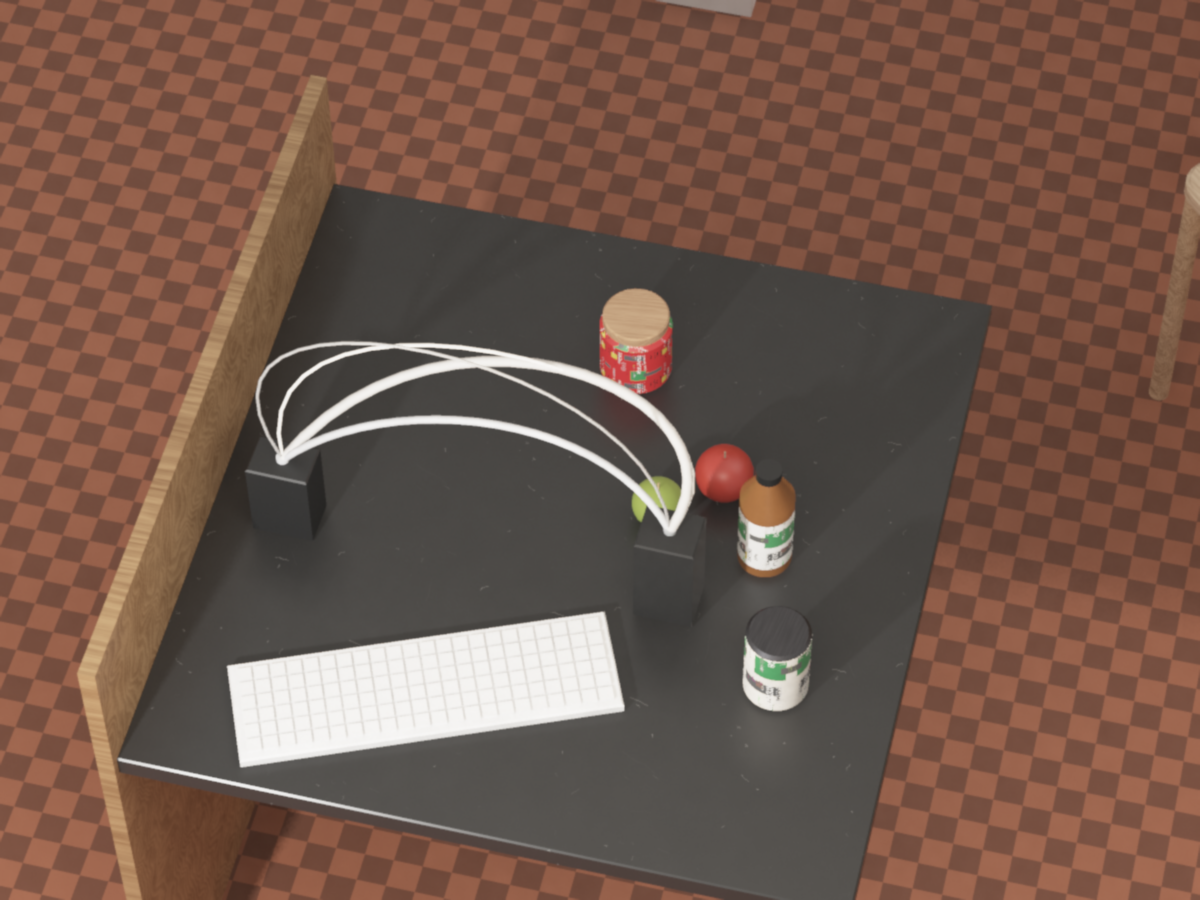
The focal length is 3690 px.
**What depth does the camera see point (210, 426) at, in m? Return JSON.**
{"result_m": 4.26}

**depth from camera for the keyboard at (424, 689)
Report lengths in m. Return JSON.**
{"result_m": 4.17}

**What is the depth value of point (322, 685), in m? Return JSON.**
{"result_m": 4.17}

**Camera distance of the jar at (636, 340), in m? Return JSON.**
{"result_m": 4.35}

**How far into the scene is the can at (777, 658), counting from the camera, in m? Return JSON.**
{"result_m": 4.08}

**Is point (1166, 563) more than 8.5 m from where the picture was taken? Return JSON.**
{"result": false}

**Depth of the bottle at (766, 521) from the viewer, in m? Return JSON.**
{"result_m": 4.18}

